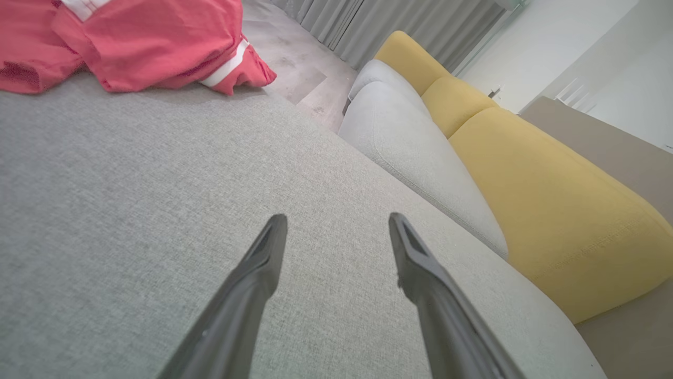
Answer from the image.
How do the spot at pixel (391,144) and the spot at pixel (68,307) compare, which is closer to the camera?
The nearer one is the spot at pixel (68,307).

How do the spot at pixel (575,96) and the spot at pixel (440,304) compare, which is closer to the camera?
The nearer one is the spot at pixel (440,304).

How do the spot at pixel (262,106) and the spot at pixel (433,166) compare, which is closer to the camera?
The nearer one is the spot at pixel (262,106).

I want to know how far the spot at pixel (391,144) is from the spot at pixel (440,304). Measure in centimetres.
Approximately 65.2 centimetres.

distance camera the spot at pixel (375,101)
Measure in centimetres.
Maybe 106.2 centimetres.

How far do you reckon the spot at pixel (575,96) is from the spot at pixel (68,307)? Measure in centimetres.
Around 232.6 centimetres.

